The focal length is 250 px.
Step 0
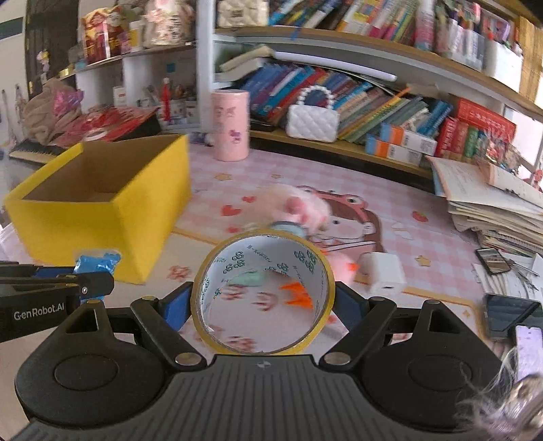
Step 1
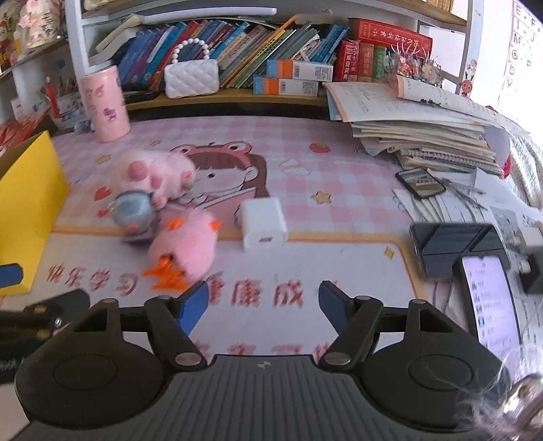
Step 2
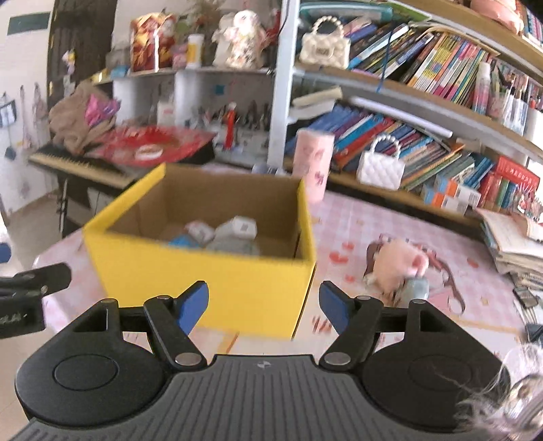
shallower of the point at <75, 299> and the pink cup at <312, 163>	the point at <75, 299>
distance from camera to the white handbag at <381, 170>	602 mm
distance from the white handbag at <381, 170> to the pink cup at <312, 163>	209 mm
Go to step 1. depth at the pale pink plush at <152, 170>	255 mm
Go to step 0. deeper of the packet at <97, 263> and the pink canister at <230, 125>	the pink canister
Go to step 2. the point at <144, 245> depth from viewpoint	215 mm
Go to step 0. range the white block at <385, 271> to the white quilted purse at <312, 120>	431 mm
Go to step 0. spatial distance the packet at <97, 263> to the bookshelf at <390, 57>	725 mm
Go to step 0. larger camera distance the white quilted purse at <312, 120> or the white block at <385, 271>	the white quilted purse
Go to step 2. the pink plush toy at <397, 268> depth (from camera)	319 mm
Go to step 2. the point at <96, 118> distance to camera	857 mm
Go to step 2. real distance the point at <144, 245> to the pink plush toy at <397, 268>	320 mm
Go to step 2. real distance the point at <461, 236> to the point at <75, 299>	850 mm
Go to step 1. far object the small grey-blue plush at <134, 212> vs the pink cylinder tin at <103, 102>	the pink cylinder tin
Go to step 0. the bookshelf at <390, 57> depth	484 mm
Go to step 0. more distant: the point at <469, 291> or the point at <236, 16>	the point at <236, 16>
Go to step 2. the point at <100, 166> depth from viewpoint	638 mm
